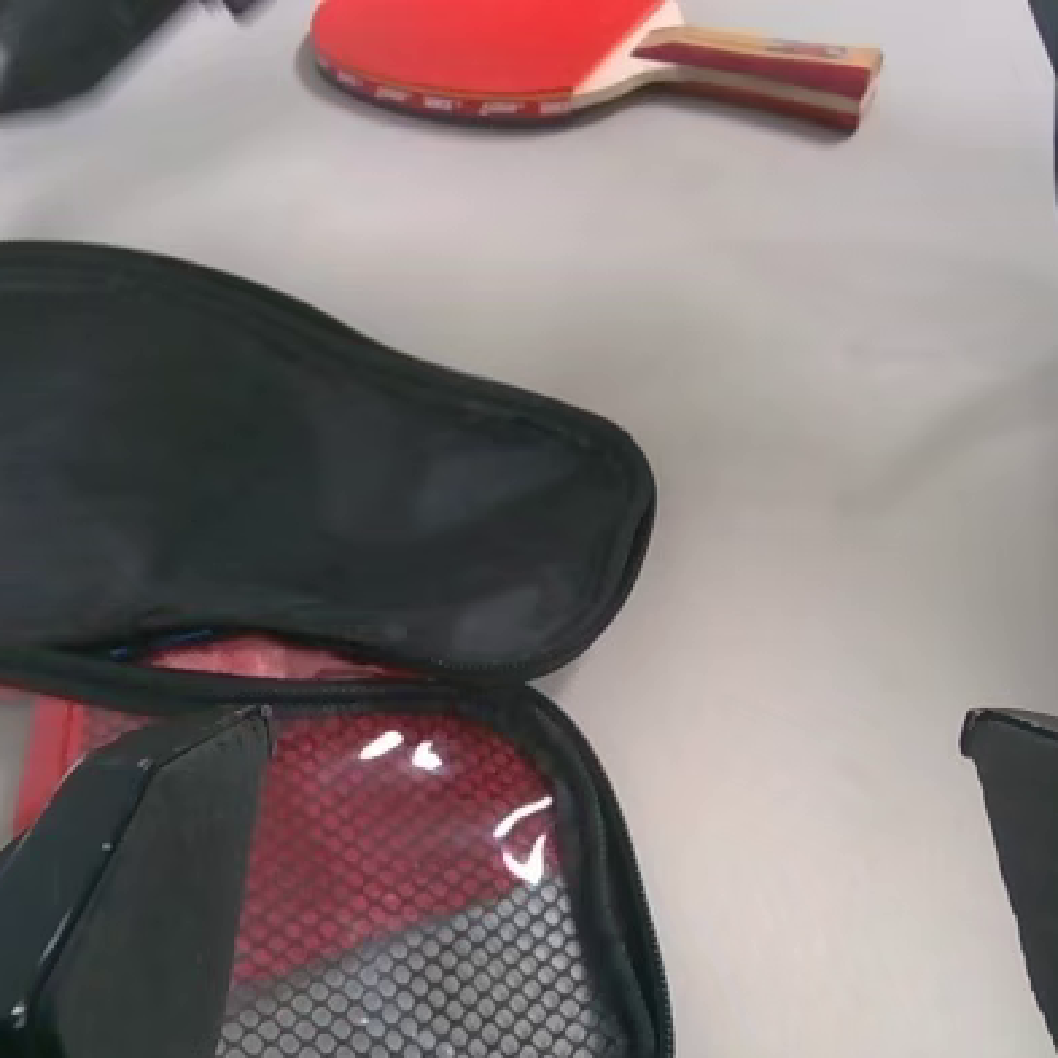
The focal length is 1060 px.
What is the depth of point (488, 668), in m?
0.27
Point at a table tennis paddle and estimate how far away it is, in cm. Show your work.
Location: (467, 60)
Edges: (315, 53), (878, 69)
Size in pixels = sqrt((878 - 315)^2 + (69 - 53)^2) = 563 px
Actual size ≈ 24.4 cm
Depth = focal length * actual size / size in pixels = 1060 * 24.4 / 563 = 45.9 cm
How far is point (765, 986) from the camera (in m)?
0.22
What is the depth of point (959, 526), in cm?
29.9
